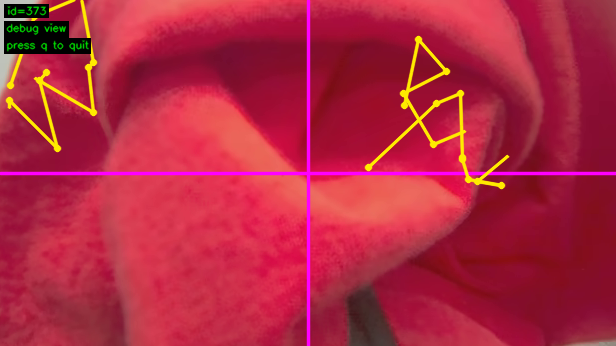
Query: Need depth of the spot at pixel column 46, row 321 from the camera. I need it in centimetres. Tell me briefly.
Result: 8.5 centimetres or so.
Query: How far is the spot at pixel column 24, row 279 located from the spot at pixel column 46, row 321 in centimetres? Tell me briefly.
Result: Looks like 0.8 centimetres.
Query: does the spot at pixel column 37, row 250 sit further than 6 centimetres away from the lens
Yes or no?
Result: Yes
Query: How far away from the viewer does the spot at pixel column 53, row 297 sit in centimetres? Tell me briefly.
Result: Roughly 8.3 centimetres from the viewpoint.
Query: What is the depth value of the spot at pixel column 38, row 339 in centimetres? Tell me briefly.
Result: The depth is 8.6 centimetres.
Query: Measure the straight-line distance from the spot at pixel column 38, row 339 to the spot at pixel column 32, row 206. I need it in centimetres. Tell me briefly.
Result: 2.4 centimetres or so.
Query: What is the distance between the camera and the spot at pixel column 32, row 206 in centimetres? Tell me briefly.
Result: I'd say 8.3 centimetres.
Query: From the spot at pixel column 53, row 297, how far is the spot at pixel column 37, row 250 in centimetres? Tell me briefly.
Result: I get 0.8 centimetres.
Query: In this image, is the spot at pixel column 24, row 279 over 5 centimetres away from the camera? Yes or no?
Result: Yes
